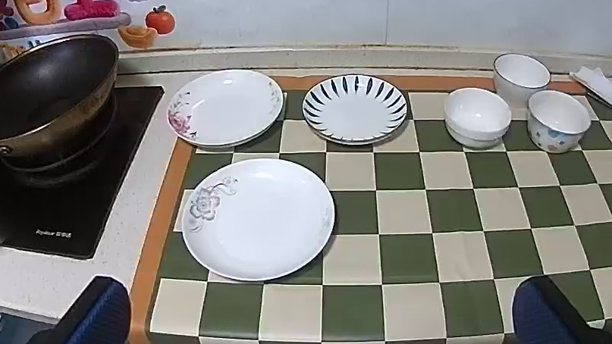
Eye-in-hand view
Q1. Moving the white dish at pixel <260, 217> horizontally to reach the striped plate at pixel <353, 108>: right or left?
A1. Right.

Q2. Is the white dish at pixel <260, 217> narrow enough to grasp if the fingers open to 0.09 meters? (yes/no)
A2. No.

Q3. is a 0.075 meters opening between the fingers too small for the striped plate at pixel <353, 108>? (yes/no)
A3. Yes.

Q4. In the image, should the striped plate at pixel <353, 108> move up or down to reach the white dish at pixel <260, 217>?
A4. Down.

